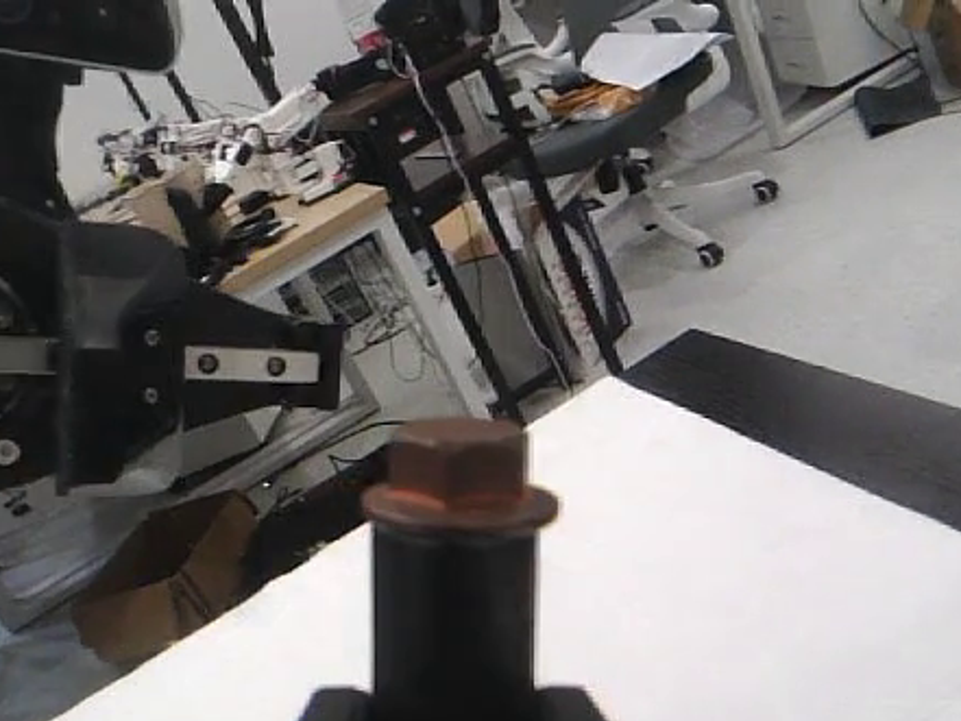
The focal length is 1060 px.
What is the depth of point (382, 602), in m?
0.108
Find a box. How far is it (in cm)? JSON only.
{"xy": [173, 576], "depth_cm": 203.1}
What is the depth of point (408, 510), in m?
0.104
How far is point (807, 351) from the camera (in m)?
2.184
